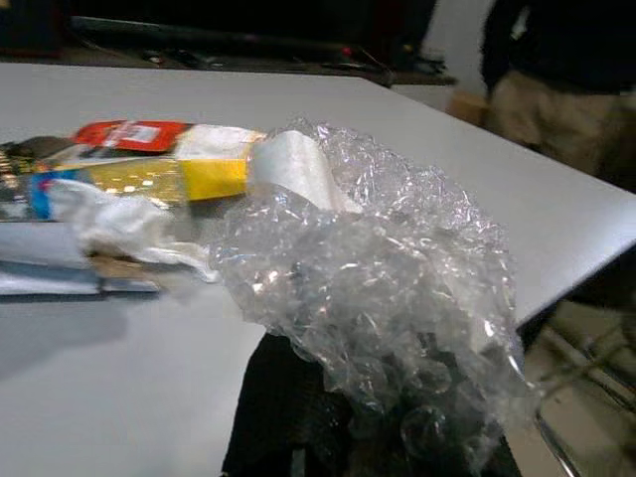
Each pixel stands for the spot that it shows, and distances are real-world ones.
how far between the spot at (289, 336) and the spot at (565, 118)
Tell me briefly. That's roughly 1106 mm.
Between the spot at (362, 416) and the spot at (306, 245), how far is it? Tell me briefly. Roughly 29 mm in a straight line.
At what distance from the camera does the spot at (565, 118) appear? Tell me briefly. Approximately 952 mm.
